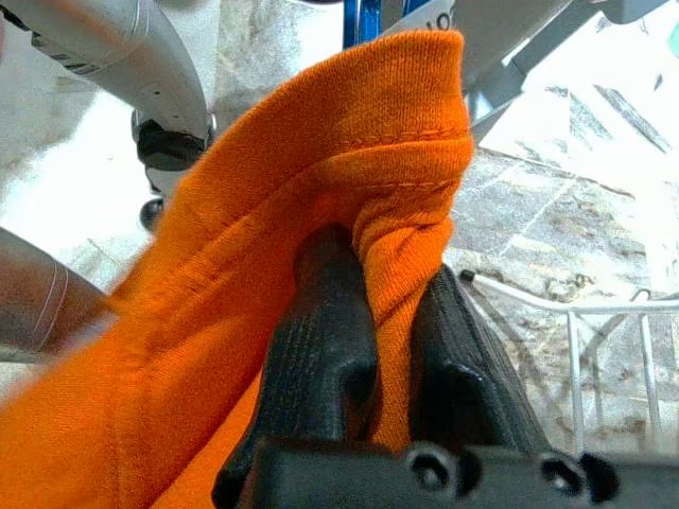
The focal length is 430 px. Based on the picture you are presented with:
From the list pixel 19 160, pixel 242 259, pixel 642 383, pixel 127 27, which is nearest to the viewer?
pixel 242 259

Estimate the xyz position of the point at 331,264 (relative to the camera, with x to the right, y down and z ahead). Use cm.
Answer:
(-0.1, 0.2, 7.2)

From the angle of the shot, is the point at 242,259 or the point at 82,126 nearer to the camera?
the point at 242,259

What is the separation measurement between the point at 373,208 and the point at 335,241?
0.033 feet

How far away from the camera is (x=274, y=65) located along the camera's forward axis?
1.00 metres

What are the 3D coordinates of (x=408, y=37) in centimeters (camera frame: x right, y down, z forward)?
(1.1, -3.2, 6.5)

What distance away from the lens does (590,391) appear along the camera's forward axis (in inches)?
40.62

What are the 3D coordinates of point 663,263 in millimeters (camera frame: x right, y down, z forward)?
(925, 37, 1216)

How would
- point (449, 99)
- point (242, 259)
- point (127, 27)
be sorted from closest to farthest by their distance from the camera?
point (449, 99)
point (242, 259)
point (127, 27)

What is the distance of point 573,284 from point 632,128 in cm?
59.8

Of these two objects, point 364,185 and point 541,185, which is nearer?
point 364,185

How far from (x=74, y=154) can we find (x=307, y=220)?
100.3 cm

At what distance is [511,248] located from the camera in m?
1.06

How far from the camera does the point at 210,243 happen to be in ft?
0.29

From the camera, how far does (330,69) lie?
2.84 inches

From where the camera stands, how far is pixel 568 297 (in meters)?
1.08

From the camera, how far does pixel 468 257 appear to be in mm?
1020

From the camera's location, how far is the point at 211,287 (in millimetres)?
90

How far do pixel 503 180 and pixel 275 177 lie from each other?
3.697 feet

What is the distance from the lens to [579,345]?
1057 millimetres

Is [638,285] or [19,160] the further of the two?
[638,285]

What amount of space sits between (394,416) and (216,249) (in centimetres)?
4.8
